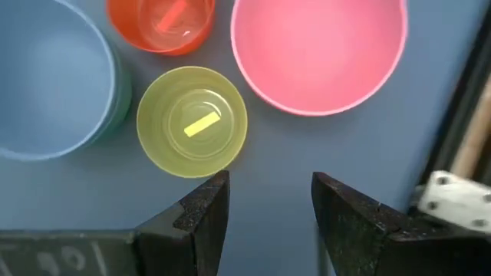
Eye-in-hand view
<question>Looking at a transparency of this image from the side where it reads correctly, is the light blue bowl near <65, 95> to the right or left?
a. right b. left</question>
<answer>b</answer>
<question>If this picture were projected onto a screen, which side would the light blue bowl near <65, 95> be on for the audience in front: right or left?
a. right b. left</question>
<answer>b</answer>
